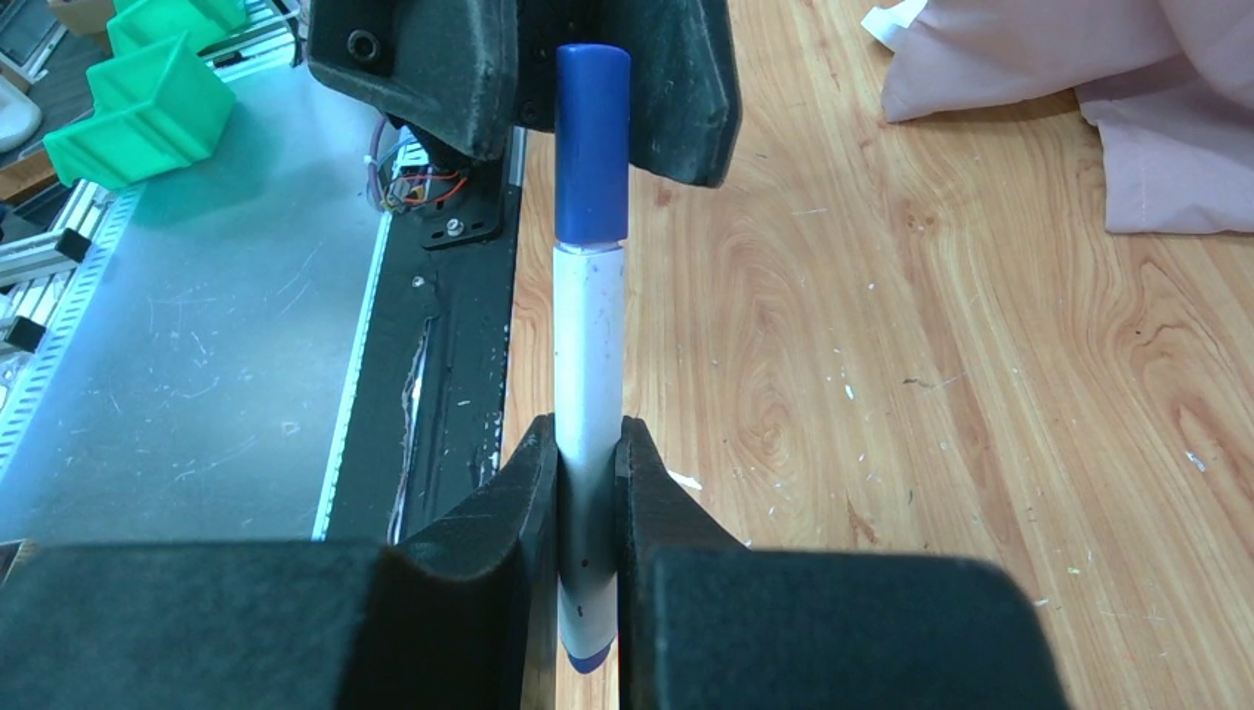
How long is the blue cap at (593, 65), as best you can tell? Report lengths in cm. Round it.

3

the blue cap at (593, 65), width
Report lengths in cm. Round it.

1

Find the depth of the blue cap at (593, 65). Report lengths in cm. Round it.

10

